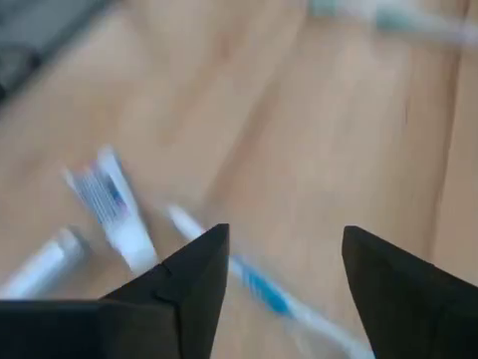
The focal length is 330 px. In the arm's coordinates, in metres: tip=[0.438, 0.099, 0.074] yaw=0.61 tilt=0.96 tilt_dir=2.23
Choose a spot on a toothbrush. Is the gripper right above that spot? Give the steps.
Toothbrush: at (283, 304)
Going straight down, the gripper lands at: (290, 298)
Offset right in the picture ≈ -0.005 m
Offset up in the picture ≈ -0.003 m
Picture right, in the arm's axes = (cos(yaw), sin(yaw)) = (cos(0.61), sin(0.61)) = (0.820, 0.573)
Picture up, in the arm's axes = (-sin(yaw), cos(yaw)) = (-0.573, 0.820)
Move = offset right × picture right + offset up × picture up = -0.005 × (0.820, 0.573) + (-0.003) × (-0.573, 0.820) = (-0.002, -0.005) m
Goal = tip + move = (0.438, 0.099) + (-0.002, -0.005) = (0.436, 0.094) m
Distance to move = √((-0.002)² + (-0.005)²) = 0.005 m
Lined up (within 0.02 m)? 0.005 < 0.02, so yes
